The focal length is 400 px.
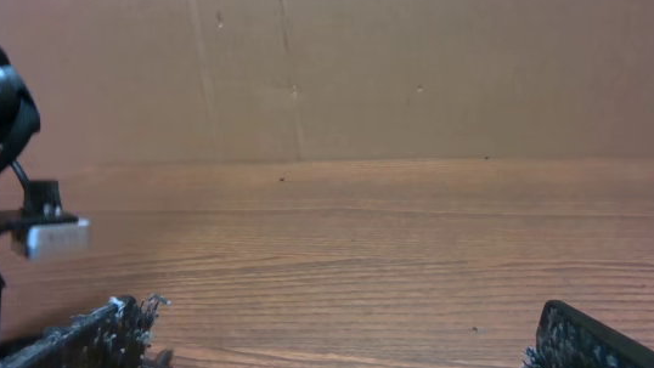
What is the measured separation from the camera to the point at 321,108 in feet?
2.009

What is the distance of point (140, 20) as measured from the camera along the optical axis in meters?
0.606

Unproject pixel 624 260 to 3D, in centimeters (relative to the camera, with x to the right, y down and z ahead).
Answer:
(28.3, 7.3, 36.0)

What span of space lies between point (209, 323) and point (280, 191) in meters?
0.241

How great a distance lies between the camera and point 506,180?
522 millimetres

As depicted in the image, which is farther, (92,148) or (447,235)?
(92,148)

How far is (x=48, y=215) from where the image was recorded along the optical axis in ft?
1.018

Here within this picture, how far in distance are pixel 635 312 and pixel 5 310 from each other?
1.856 feet

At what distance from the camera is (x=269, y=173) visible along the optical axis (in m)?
0.621

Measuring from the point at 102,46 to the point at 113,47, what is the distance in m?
0.019

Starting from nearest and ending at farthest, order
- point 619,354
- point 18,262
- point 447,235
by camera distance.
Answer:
point 619,354, point 447,235, point 18,262

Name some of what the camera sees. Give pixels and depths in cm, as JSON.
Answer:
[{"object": "plain cardboard-coloured wall", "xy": [450, 56], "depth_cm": 54.4}]

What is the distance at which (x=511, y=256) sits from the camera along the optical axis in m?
0.384

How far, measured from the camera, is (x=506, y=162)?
1.874ft

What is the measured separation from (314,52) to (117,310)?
540 millimetres

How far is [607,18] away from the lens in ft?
1.596

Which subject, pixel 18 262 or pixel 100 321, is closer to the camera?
pixel 100 321

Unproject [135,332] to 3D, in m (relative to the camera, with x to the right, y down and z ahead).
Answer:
(-0.041, 0.032, 0.088)
